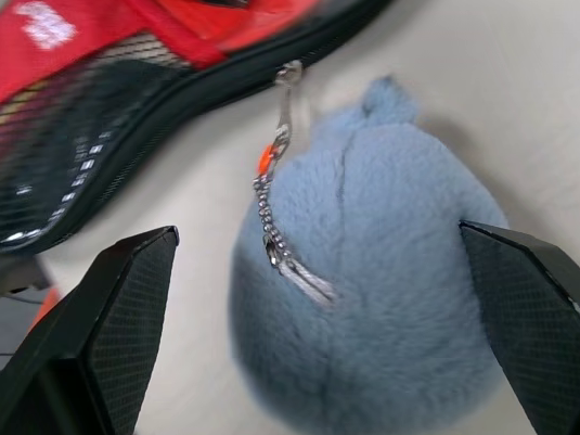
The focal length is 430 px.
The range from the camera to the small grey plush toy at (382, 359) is 89 mm.
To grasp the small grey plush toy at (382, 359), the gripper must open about 72 mm.
